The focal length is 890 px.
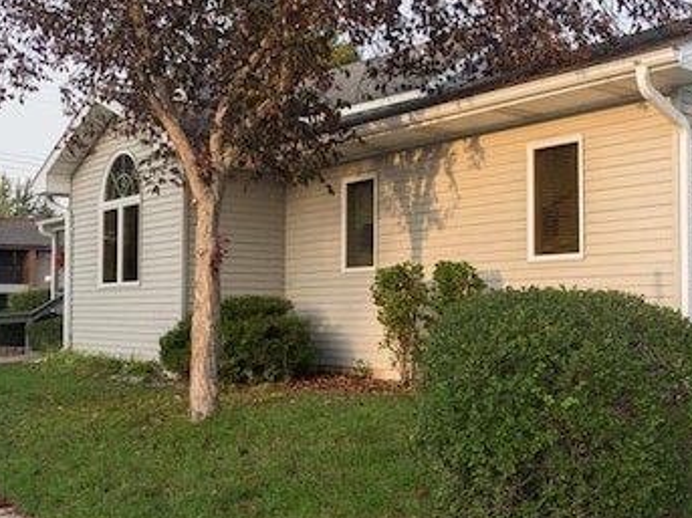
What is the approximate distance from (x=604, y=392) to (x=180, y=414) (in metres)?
5.72

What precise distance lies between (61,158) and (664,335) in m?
13.4

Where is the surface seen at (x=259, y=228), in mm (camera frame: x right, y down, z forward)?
(-1240, -443, 13235)

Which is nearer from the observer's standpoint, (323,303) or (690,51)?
(690,51)

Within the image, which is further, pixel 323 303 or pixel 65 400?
pixel 323 303

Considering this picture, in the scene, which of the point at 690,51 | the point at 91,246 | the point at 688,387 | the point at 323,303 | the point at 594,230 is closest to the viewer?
the point at 688,387

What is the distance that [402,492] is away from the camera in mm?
5502

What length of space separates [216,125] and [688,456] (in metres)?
5.69

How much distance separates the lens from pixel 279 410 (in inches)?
341

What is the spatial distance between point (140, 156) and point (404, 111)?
4.81 meters

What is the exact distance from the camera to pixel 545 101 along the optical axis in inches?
345

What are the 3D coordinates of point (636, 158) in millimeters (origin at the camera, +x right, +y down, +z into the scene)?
(2855, -996, 8470)

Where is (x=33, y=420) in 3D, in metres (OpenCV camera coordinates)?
(-3.02, 1.58, 9.16)

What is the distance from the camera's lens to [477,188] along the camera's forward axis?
33.7 ft

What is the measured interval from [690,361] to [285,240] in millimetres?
9485

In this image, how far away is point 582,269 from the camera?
899cm

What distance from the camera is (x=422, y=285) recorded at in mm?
9942

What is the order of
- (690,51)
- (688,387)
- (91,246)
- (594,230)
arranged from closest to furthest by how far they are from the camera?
(688,387), (690,51), (594,230), (91,246)

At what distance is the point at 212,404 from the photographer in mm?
8559

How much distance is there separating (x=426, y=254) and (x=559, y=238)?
2121mm

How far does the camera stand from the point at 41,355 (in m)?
17.9

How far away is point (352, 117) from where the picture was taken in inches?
479

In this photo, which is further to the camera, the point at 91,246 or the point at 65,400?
the point at 91,246
